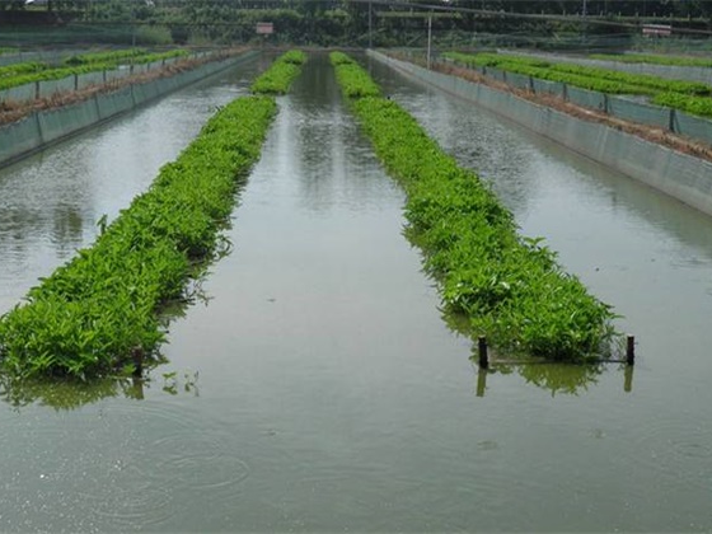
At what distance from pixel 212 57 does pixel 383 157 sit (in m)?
53.5

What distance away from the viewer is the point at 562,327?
1128 cm

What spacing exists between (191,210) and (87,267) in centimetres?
437

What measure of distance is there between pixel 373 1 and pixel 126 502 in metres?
5.25

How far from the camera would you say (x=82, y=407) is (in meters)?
9.89

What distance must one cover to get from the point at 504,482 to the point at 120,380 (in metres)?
4.05

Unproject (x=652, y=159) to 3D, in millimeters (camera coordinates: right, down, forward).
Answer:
(6090, -2204, 21980)

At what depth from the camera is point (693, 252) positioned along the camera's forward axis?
16592 millimetres

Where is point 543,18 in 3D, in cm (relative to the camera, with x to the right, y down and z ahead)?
(208, -276, 1189)

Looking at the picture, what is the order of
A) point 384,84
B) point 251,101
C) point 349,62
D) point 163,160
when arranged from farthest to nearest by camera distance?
point 349,62, point 384,84, point 251,101, point 163,160

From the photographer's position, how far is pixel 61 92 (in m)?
39.8

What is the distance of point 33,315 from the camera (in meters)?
10.7

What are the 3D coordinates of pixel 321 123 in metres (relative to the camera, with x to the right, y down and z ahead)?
(-1.13, -4.64, 34.61)

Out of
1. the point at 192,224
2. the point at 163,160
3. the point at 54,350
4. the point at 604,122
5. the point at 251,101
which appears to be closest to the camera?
the point at 54,350

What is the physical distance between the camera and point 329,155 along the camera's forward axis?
2707 centimetres

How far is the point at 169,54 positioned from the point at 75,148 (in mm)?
53430

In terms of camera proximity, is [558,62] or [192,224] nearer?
[192,224]

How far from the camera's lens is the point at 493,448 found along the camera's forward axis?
30.2 feet

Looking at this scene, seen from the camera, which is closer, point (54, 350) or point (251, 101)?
point (54, 350)

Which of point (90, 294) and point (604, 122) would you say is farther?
point (604, 122)

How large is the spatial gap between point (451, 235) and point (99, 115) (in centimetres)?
2067

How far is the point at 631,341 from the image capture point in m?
11.2

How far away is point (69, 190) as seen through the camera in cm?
2140
